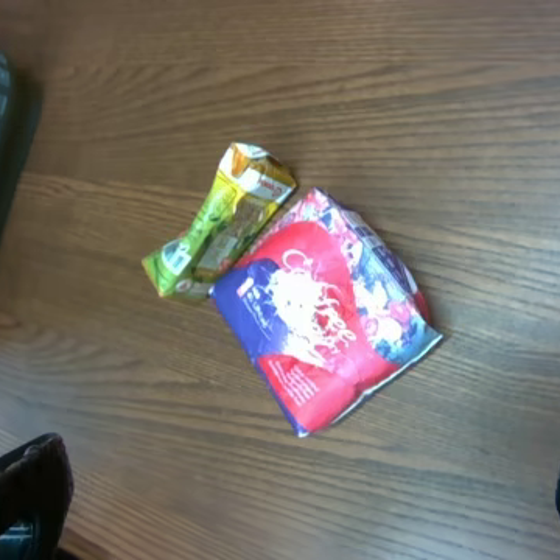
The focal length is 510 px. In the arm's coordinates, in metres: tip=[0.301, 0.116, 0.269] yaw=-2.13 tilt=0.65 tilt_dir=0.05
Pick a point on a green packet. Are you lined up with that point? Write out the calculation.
Green packet: at (189, 263)
Going straight down, the gripper lands at: (473, 361)
Error right in the image ≈ -0.205 m
Error up in the image ≈ 0.072 m
Image right, in the arm's axes = (cos(yaw), sin(yaw)) = (cos(-2.13), sin(-2.13)) = (-0.531, -0.848)
Image up, in the arm's axes = (-sin(yaw), cos(yaw)) = (0.848, -0.531)
Move = error right · image right + error up · image up = -0.205 · (-0.531, -0.848) + 0.072 · (0.848, -0.531) = (0.170, 0.136) m
Target = tip + move = (0.301, 0.116) + (0.170, 0.136) = (0.471, 0.252) m
Distance to move = √(0.170² + 0.136²) = 0.218 m
Lined up (within 0.02 m)? 0.218 ≥ 0.02, so no
